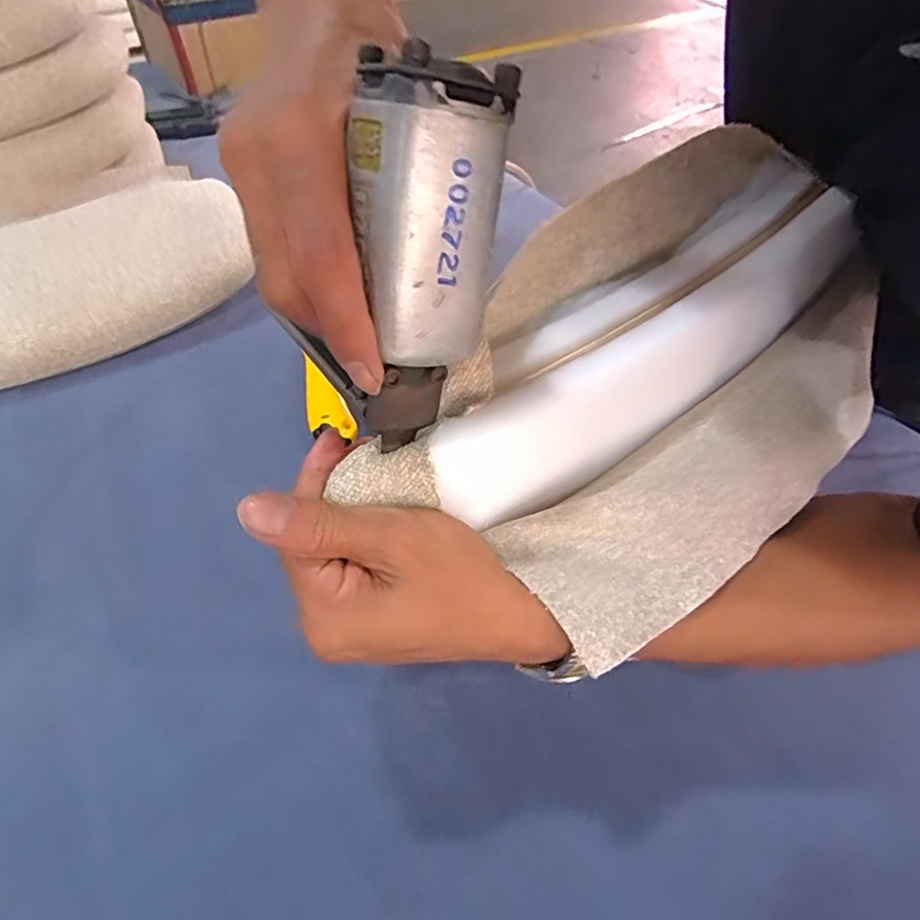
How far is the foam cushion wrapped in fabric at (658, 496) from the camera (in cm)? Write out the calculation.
Edges: (754, 131), (441, 508)
Real size ≈ 24.7 cm
Size in the image = √((754 - 441)² + (508 - 131)²) = 490 px
Focal length ≈ 560 px
Depth = focal length · real size / size in the image = 560 · 24.7 / 490 = 28.2 cm
